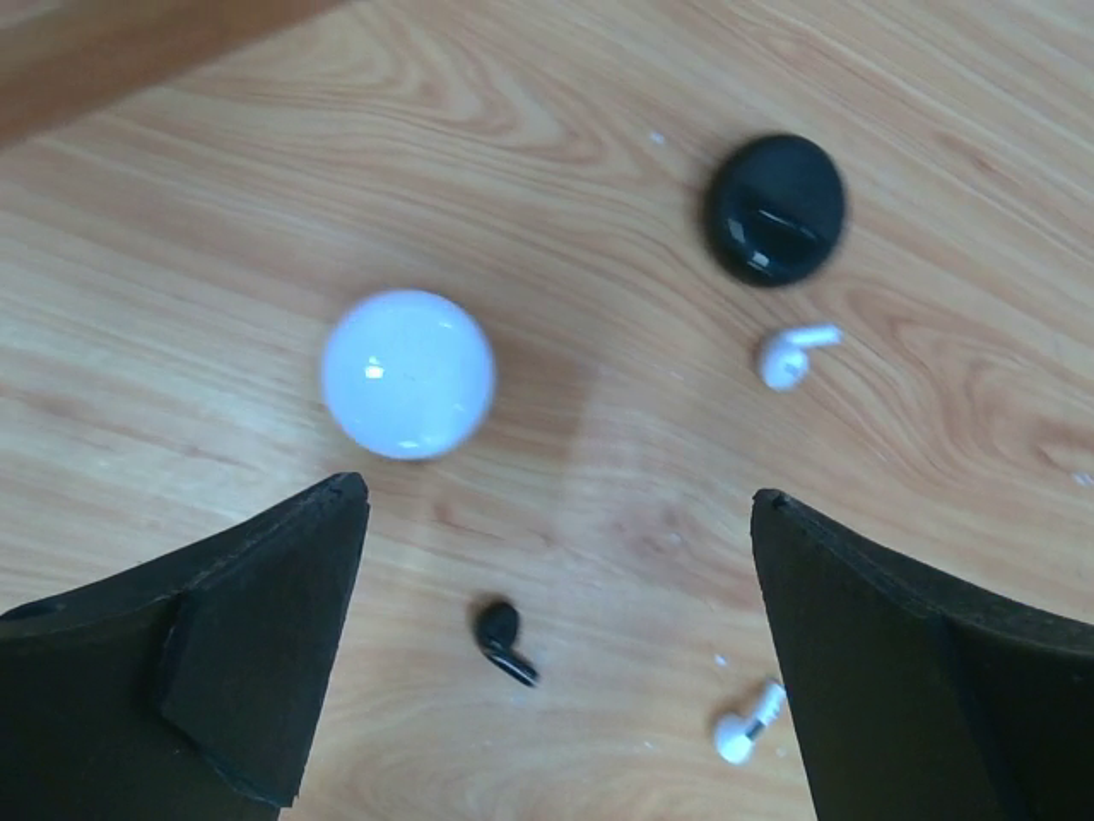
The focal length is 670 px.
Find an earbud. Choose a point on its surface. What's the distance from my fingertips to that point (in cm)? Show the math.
Where the fingertips would meet: at (554, 499), depth ≈ 14.9 cm
Earbud: at (783, 360), depth ≈ 22.4 cm
Ahead = object depth − fingertip depth = 22.4 − 14.9 = 7.5 cm
Right of the fingertips ≈ 7.7 cm
Down from the fingertips ≈ -3.7 cm
Total distance = √(ahead² + right² + down²) = √(7.5² + 7.7² + (-3.7)²) = 11.4 cm
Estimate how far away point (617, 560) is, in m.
0.230
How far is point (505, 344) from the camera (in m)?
0.215
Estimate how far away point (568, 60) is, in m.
0.209
